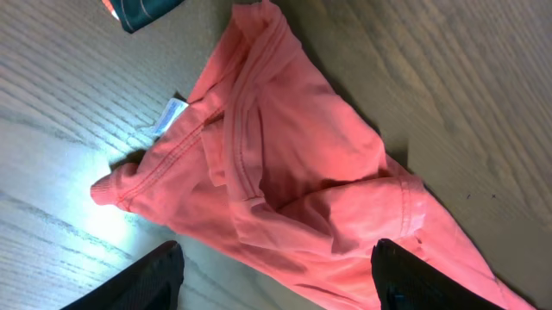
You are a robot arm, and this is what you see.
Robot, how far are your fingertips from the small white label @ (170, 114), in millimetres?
155
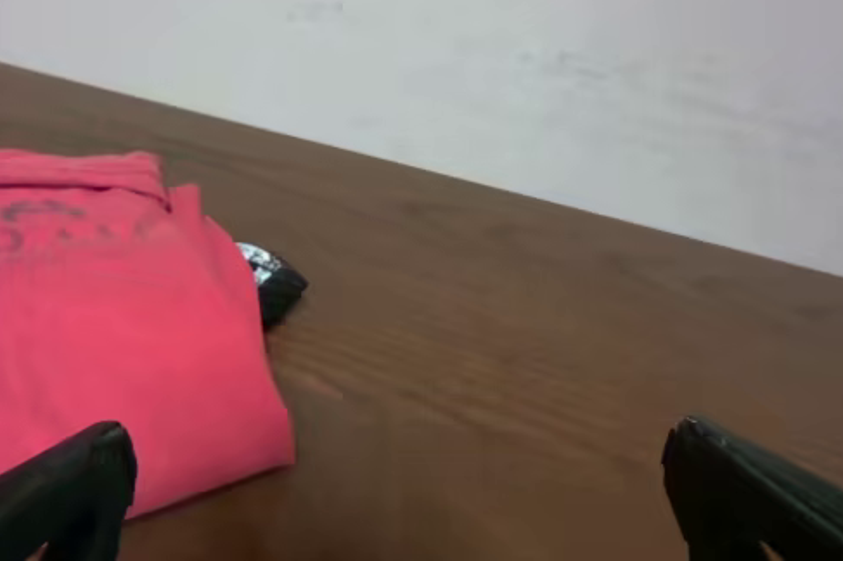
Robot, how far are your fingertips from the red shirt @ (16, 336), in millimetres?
213
